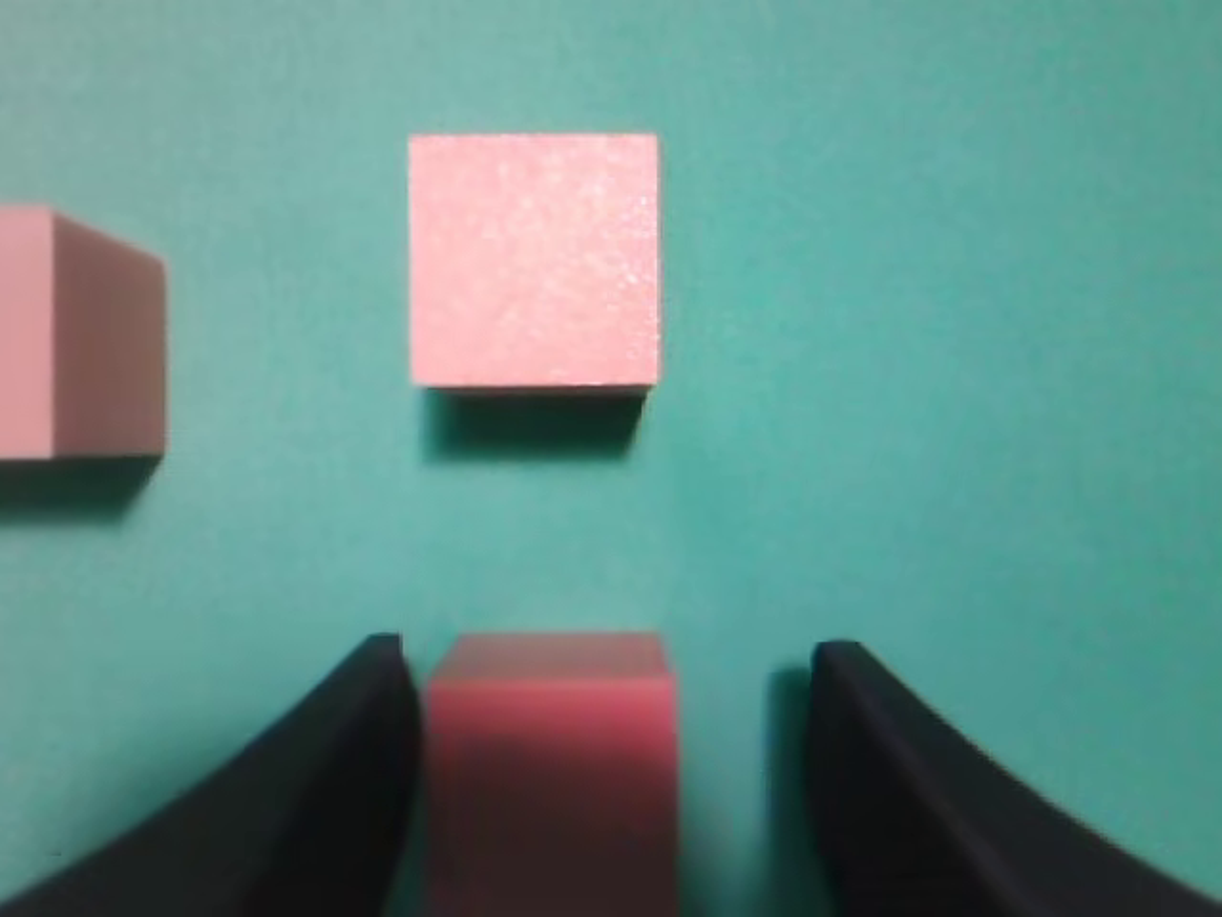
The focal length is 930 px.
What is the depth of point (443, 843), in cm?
10.9
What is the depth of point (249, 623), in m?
0.14
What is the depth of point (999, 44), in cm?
14.1
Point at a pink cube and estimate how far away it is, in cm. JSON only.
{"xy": [531, 258], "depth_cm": 11.2}
